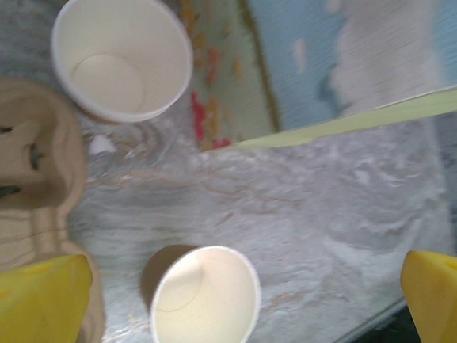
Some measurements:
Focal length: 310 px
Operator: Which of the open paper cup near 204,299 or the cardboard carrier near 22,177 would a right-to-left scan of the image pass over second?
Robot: the cardboard carrier
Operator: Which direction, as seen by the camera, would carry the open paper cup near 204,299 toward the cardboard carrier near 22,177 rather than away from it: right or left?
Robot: left
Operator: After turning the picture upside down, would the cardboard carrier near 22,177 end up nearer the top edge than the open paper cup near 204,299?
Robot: no
